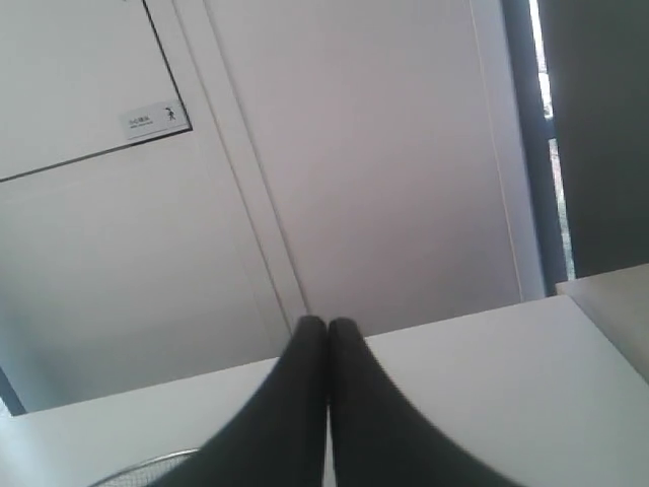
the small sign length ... 15.3 cm
